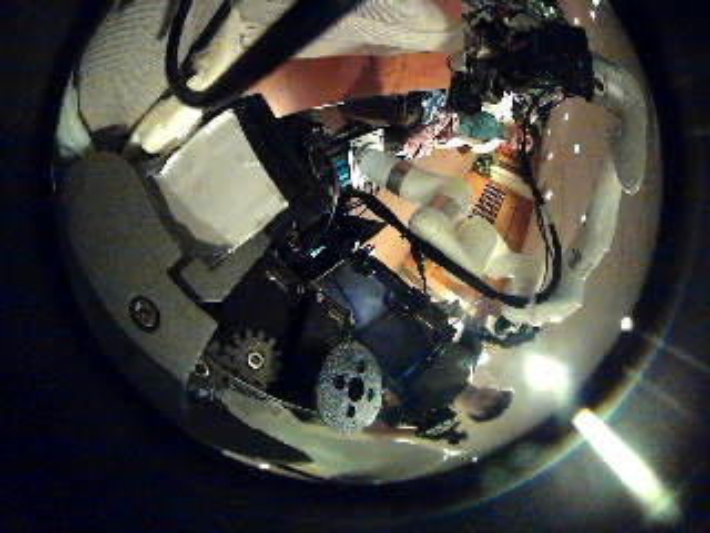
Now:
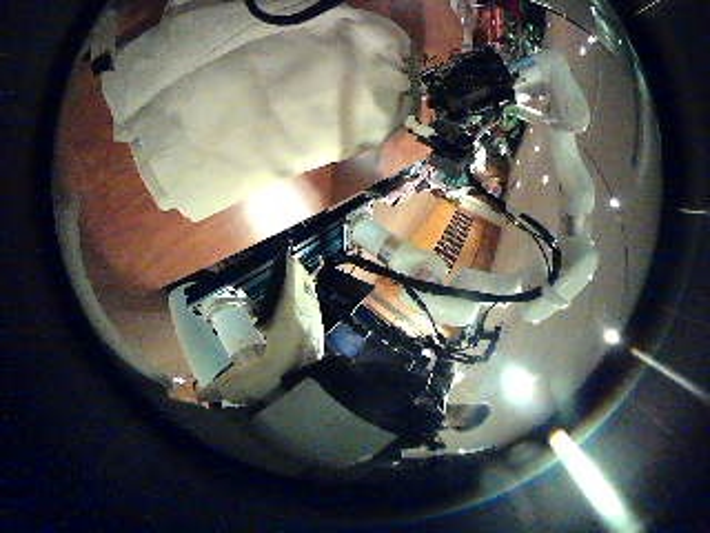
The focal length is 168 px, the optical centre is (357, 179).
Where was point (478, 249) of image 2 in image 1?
[509, 224]
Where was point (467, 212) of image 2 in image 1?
[499, 185]
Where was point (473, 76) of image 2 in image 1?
moved
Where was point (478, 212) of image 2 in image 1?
[510, 185]
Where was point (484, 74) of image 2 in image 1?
moved
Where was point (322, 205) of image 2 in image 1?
[309, 102]
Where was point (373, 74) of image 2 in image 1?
out of view
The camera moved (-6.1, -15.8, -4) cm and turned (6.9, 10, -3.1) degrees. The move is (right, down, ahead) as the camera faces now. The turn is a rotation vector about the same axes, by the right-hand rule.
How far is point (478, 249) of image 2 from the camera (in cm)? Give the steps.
Same point in image 1: (509, 224)
Lens distortion: too large to triangulate
Estimated depth ≈ 447.7 cm
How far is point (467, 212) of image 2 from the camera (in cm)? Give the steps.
Same point in image 1: (499, 185)
Lens distortion: too large to triangulate
Estimated depth ≈ 560.6 cm
